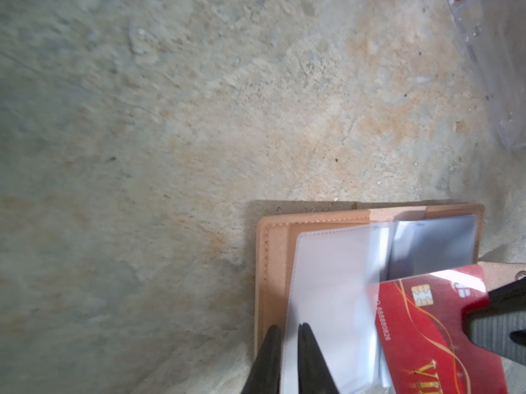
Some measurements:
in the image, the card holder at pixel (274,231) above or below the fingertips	above
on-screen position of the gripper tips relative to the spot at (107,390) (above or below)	above
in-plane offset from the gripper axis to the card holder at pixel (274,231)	left: 0.5 cm, up: 3.9 cm
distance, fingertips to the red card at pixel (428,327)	7.7 cm
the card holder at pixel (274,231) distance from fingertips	4.3 cm
